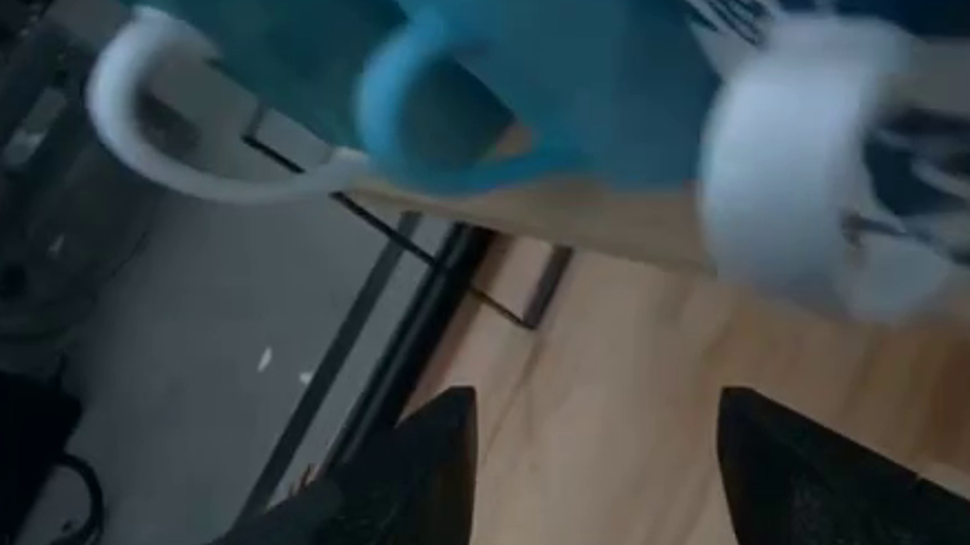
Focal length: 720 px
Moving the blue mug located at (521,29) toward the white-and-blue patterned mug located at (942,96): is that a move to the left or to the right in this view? right
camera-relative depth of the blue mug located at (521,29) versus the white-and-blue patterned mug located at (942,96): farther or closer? farther
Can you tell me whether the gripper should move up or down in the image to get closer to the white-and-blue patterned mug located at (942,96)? up
